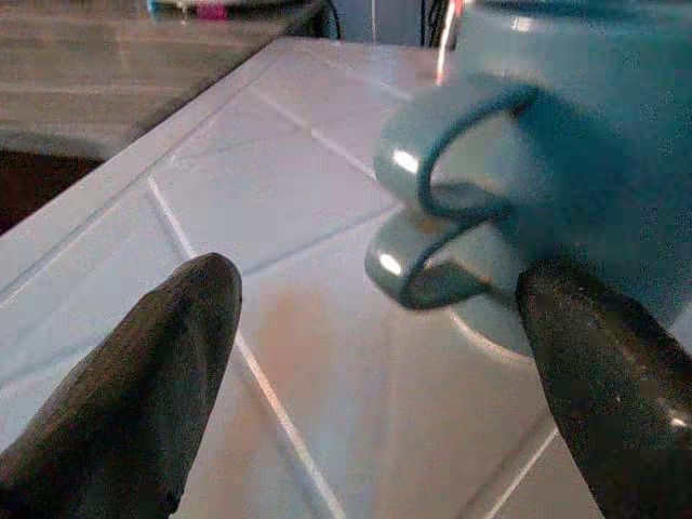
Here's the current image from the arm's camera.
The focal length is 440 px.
[request] In this image, which is closer: the mug located at (573, 142) or the spot at pixel (262, 344)? Tell me briefly.
[reply] Closer: the mug located at (573, 142)
[request] How far is the mug located at (573, 142) located from the spot at pixel (71, 140)? Answer in a sentence.
[reply] My estimate is 29.7 centimetres.
[request] Compute the depth of the spot at pixel (177, 455) in camera coordinates. Tell me briefly.
[reply] Depth: 6.9 centimetres.
[request] Next: the spot at pixel (71, 140) or the spot at pixel (566, 242), which is closer to the camera? Answer in a sentence.
[reply] The spot at pixel (566, 242) is nearer the lens.
[request] Does the spot at pixel (82, 248) lie beyond 10 centimetres of the camera?
[reply] Yes
